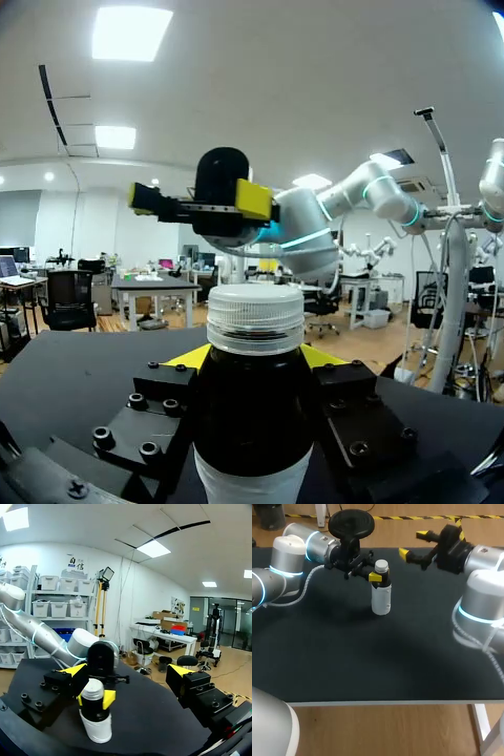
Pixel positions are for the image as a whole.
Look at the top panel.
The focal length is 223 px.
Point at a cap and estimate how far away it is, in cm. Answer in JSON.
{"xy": [255, 318], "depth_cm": 8.7}
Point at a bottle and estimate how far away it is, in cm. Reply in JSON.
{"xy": [253, 421], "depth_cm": 7.6}
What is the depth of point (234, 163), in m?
0.268
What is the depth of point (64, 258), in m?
1.918
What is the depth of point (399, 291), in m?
4.565
